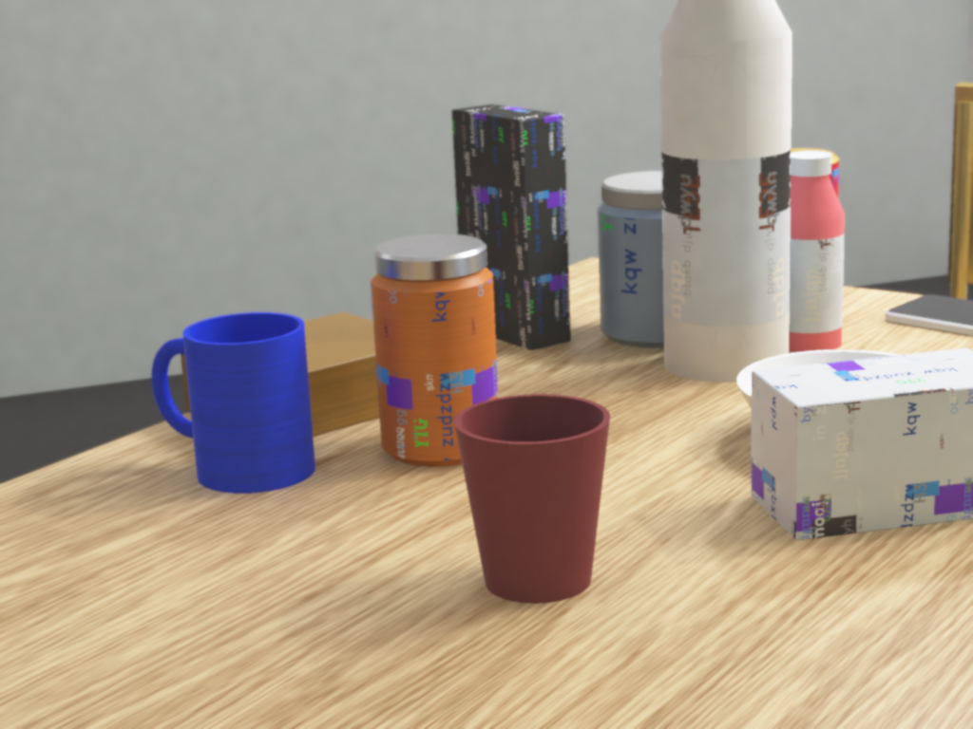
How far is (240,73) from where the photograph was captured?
415.6 cm

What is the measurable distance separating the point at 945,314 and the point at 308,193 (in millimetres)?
3183

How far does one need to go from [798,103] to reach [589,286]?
3.422m

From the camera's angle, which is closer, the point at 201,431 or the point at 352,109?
the point at 201,431

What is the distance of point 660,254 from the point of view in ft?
3.912

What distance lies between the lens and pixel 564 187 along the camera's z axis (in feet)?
3.973

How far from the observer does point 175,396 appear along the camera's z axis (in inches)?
162.34

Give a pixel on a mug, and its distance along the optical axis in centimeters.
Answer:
(243, 401), 94.8 centimeters

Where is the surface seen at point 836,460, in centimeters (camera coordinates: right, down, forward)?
(18.2, 5.0, 85.2)

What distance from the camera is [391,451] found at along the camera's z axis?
0.999 m

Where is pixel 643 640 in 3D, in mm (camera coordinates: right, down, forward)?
(73, 128, 758)

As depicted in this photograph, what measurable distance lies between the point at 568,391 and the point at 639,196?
0.163 meters

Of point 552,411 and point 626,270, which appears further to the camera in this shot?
point 626,270

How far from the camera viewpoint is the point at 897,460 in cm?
86.0

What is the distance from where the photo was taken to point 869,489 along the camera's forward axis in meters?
0.861

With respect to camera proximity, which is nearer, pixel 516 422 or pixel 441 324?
pixel 516 422

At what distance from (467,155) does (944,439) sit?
0.499 meters

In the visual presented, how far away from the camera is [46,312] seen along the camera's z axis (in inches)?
163.80

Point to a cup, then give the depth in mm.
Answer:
(534, 492), 776 mm
